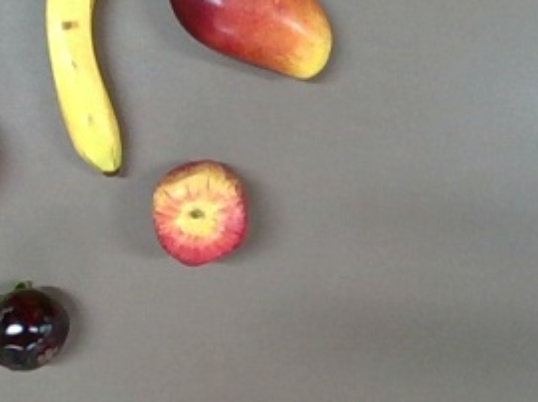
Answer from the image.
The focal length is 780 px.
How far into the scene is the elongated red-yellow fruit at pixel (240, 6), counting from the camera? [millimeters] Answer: The camera is 503 millimeters from the elongated red-yellow fruit at pixel (240, 6).
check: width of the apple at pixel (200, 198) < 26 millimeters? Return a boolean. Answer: False
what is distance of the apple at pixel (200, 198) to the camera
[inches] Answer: That's 20.3 inches.
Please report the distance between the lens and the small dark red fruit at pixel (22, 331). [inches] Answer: The small dark red fruit at pixel (22, 331) sits about 21.5 inches away.
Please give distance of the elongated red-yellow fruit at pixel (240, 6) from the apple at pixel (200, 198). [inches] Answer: The distance is about 5.0 inches.
